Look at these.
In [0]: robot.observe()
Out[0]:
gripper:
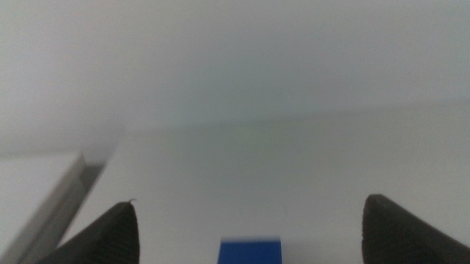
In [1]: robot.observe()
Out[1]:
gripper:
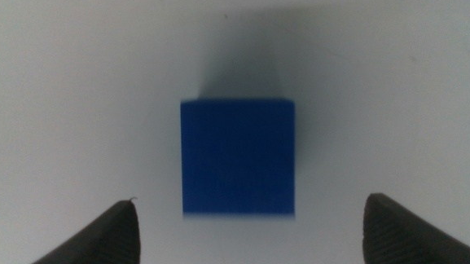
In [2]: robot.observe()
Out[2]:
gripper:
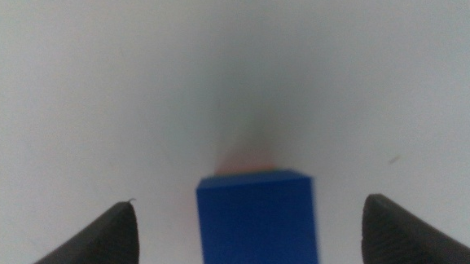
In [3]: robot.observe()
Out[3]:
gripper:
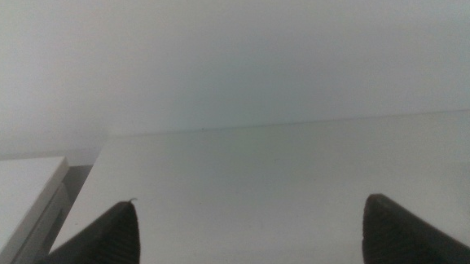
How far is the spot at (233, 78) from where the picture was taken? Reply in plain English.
In this image, the depth of the spot at (233, 78) is roughly 62.5 cm.
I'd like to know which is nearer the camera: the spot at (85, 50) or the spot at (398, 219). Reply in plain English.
In the depth comparison of the spot at (85, 50) and the spot at (398, 219), the closer one is the spot at (398, 219).
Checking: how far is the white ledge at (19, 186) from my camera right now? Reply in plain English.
The depth at the white ledge at (19, 186) is 55.1 cm.
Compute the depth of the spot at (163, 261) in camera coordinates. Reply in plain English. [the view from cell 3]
Measured from the camera, the spot at (163, 261) is 41.1 cm away.
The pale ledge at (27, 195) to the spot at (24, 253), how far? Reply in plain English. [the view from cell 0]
Measured in 3D, the distance from the pale ledge at (27, 195) to the spot at (24, 253) is 10.3 cm.
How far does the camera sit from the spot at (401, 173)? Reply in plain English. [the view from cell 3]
The distance between the camera and the spot at (401, 173) comes out to 52.0 cm.
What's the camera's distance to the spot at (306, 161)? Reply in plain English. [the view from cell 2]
The image puts the spot at (306, 161) at a depth of 29.0 cm.
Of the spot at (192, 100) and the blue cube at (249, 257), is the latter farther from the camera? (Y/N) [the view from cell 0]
N
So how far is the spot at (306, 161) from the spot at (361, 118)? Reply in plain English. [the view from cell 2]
Taking depth into account, the spot at (306, 161) and the spot at (361, 118) are 5.5 cm apart.
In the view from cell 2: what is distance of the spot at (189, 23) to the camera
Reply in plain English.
Along the camera's viewing axis, the spot at (189, 23) is 28.6 cm out.
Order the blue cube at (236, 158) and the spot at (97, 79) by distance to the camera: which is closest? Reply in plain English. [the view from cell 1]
In the comparison between the blue cube at (236, 158) and the spot at (97, 79), the closer to the camera is the blue cube at (236, 158).
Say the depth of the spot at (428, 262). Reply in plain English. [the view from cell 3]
In camera coordinates, the spot at (428, 262) has a depth of 8.2 cm.
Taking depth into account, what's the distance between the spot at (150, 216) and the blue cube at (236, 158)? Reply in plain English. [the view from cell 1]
A straight line from the spot at (150, 216) to the blue cube at (236, 158) would be 8.2 cm long.
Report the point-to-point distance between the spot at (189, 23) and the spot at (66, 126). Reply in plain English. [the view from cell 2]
The straight-line distance between the spot at (189, 23) and the spot at (66, 126) is 12.3 cm.
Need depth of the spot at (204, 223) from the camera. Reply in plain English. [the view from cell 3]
The spot at (204, 223) is at a depth of 45.9 cm.
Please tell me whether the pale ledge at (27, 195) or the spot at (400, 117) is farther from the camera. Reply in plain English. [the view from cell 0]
Looking at the pale ledge at (27, 195) and the spot at (400, 117), the one further back is the spot at (400, 117).
